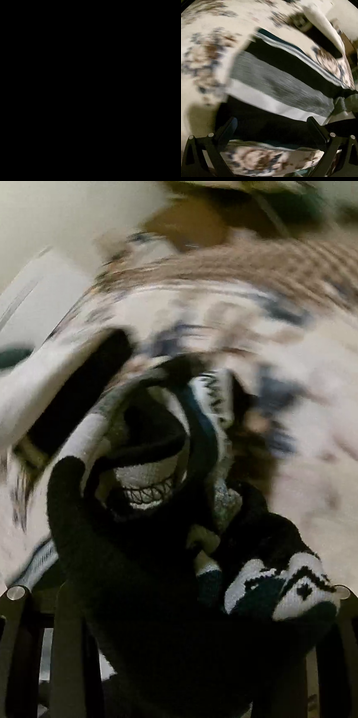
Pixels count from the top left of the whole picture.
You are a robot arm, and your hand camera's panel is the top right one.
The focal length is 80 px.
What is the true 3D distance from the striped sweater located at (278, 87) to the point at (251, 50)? I get 11.5 cm.
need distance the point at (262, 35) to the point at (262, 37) They're about 0.6 cm apart.
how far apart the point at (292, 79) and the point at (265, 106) 9.4 cm or so.
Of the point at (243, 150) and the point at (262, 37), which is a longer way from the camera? I'd go with the point at (262, 37).
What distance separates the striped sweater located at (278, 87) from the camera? It's roughly 18.7 cm from the lens.
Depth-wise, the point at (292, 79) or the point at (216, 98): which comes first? The point at (216, 98) sits closer.
